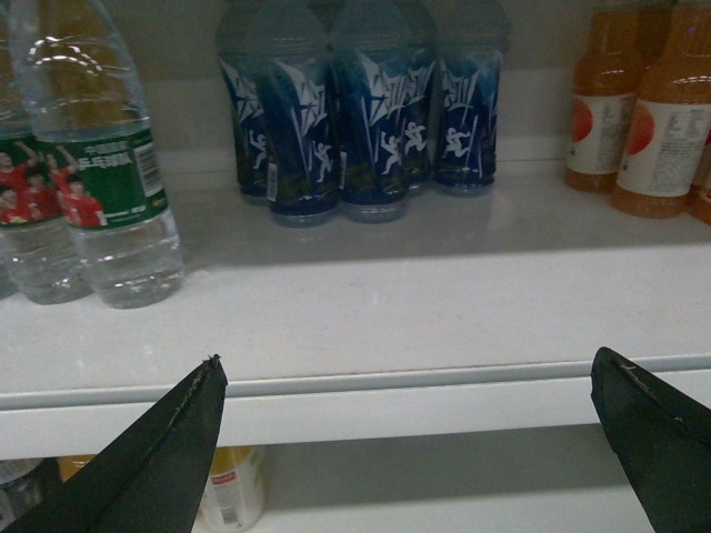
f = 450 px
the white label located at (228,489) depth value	17 in
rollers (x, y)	rollers not visible
